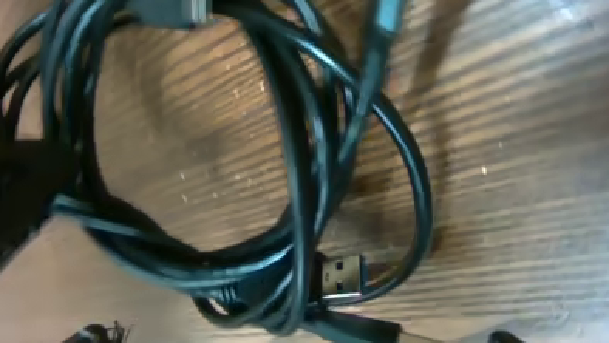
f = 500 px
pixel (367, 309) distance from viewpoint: 7 in.
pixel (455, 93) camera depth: 5 in.
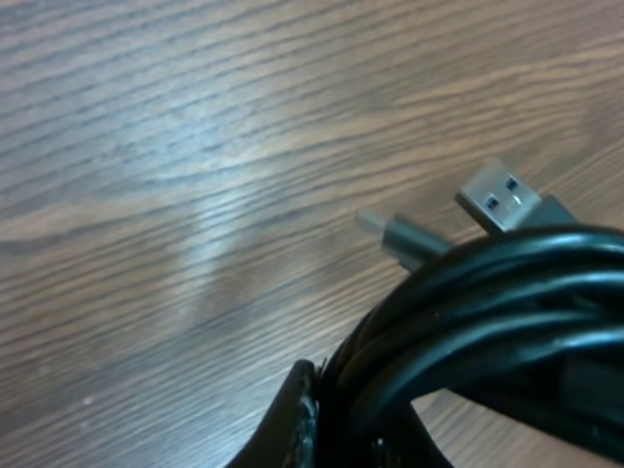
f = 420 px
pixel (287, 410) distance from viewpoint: 3 in.
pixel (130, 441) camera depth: 8 in.
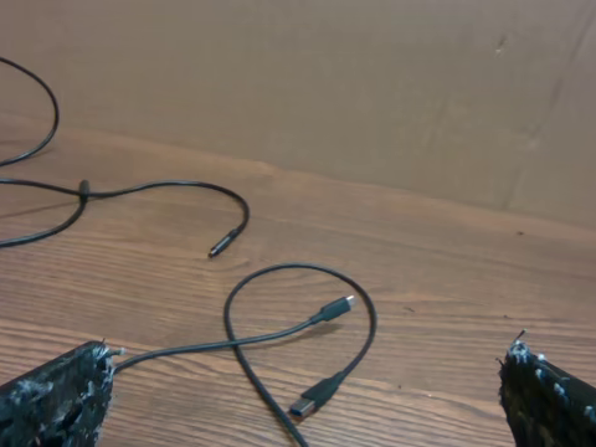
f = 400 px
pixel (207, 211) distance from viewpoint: 19 in.
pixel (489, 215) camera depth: 24 in.
